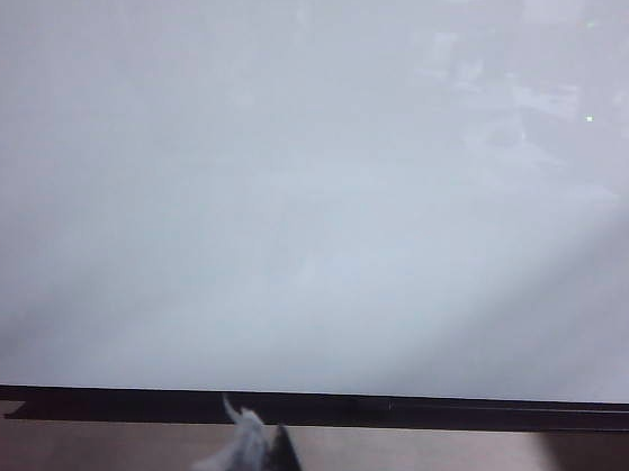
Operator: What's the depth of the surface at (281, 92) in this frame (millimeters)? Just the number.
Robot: 391
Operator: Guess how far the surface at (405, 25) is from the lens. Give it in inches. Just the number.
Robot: 14.7
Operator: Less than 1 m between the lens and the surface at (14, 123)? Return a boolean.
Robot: True
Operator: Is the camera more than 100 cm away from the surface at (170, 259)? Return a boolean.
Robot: False
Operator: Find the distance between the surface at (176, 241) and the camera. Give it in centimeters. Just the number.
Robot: 43.2
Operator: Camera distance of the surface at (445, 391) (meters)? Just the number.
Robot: 0.489
